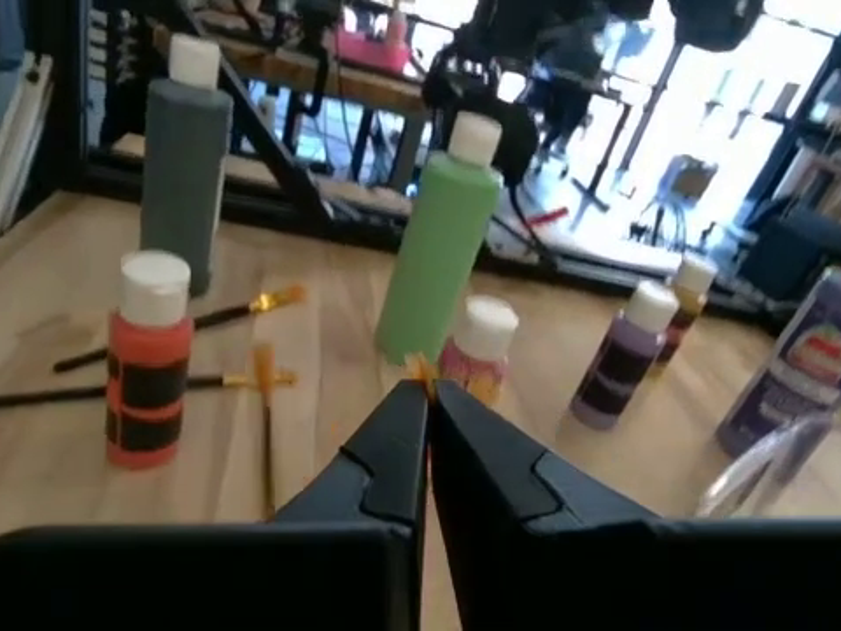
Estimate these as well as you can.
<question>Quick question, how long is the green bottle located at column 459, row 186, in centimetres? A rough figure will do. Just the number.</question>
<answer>16</answer>
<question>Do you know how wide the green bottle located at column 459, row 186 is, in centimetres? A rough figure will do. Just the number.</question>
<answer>5</answer>
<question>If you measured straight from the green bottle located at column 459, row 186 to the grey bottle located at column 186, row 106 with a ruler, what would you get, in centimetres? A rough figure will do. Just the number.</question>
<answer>16</answer>
